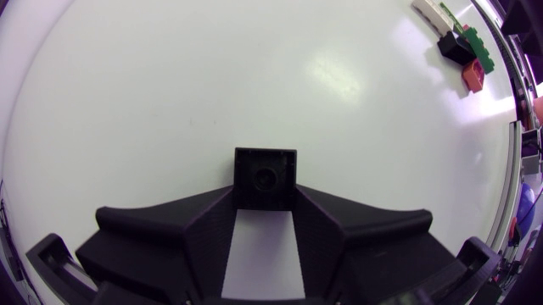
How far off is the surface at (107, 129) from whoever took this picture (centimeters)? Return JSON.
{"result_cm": 12.1}
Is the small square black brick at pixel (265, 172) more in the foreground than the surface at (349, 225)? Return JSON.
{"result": false}
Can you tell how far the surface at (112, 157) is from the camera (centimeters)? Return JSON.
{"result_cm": 11.8}
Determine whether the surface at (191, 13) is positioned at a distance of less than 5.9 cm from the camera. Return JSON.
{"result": false}
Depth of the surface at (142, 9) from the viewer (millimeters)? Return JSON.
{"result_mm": 140}
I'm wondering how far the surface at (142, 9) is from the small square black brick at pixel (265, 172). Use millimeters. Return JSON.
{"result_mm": 205}
